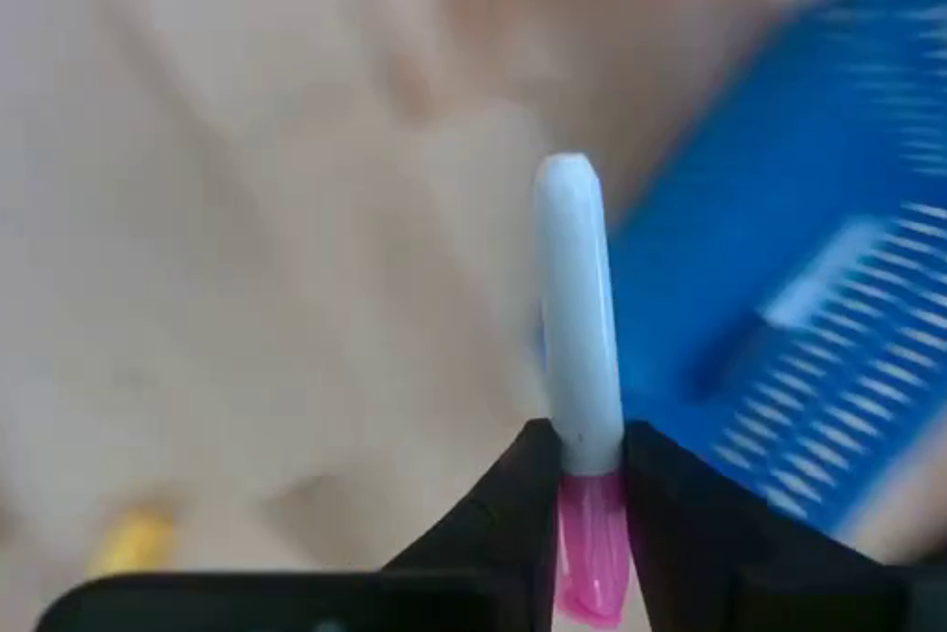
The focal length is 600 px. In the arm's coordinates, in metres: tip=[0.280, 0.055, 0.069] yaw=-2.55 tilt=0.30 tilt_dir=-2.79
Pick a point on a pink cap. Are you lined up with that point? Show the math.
Pink cap: at (593, 543)
Spot straight below the gripper: (487, 288)
Offset right in the picture ~ -0.005 m (measured in the arm's xy plane; from this camera angle, the point appears right of the landing spot)
Offset up in the picture ~ -0.010 m
Picture right, in the arm's axes = (cos(yaw), sin(yaw)) = (cos(-2.55), sin(-2.55)) = (-0.830, -0.558)
Picture up, in the arm's axes = (-sin(yaw), cos(yaw)) = (0.558, -0.830)
Move = offset right * picture right + offset up * picture up = -0.005 * (-0.830, -0.558) + (-0.010) * (0.558, -0.830) = (-0.001, 0.011) m
New position = tip + move = (0.280, 0.055) + (-0.001, 0.011) = (0.279, 0.066) m
Length of the move = sqrt((-0.001)**2 + 0.011**2) = 0.011 m
Lined up (within 0.02 m)? 0.011 < 0.02, so yes
